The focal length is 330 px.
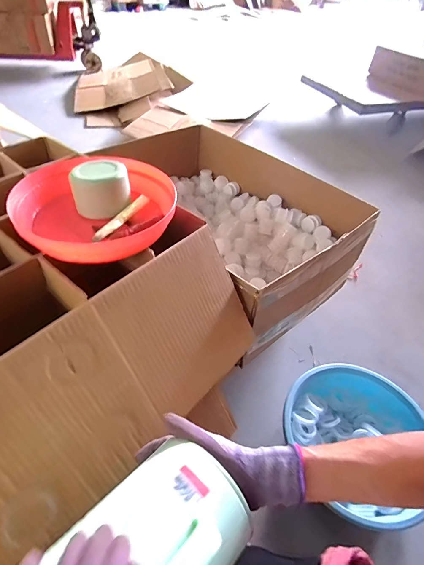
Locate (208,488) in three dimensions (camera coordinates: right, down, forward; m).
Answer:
(-0.004, 0.191, 0.306)

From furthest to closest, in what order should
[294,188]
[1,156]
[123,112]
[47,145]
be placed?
[123,112], [294,188], [47,145], [1,156]

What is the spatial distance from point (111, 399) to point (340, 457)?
0.269 metres

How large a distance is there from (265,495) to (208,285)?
28.8 cm

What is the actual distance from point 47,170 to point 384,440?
58.8cm

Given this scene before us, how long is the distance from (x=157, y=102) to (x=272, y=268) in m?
2.061

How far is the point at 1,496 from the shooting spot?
329 mm

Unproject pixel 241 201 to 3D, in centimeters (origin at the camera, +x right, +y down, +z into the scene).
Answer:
(8.4, -23.0, 94.8)

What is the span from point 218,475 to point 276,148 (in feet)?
8.203

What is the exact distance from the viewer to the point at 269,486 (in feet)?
1.087

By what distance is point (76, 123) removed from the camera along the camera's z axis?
2.159 metres

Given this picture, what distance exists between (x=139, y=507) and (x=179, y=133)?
973 mm

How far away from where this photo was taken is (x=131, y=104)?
7.708 feet

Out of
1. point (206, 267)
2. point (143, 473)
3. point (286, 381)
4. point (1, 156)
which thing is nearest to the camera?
point (143, 473)

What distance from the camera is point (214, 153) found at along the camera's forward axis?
1.048m

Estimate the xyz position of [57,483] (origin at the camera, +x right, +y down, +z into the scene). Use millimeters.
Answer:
(-172, 224, 368)

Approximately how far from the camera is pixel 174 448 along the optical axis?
331mm

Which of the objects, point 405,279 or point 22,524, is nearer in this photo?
point 22,524

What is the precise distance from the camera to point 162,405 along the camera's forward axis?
1.514 ft

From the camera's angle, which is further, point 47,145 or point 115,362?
point 47,145

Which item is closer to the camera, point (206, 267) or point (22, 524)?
point (22, 524)

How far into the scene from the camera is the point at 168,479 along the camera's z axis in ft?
1.009

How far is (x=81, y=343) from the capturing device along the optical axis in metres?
0.387
